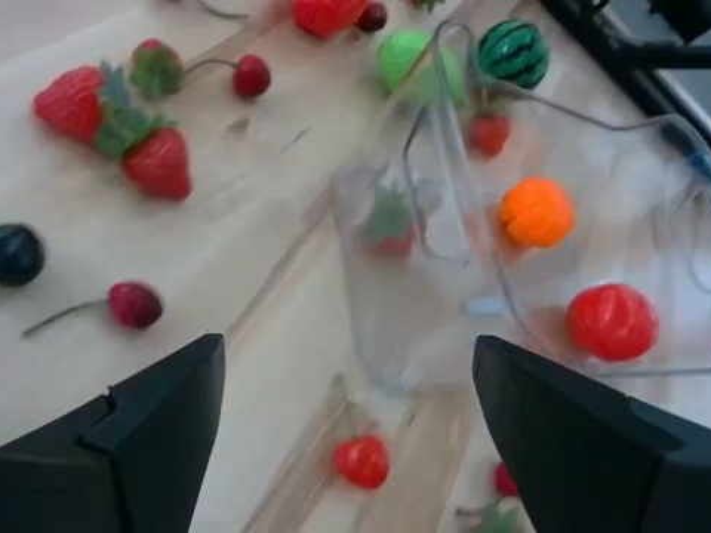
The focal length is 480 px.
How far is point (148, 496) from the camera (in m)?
0.07
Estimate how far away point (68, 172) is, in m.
0.22
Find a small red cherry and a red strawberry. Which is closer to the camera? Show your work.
Small red cherry: at (371, 27), depth: about 36.8 cm
Red strawberry: at (68, 111), depth: about 20.8 cm
Depths: 20.8 < 36.8
Closer to the camera: red strawberry
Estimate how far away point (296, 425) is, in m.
0.23
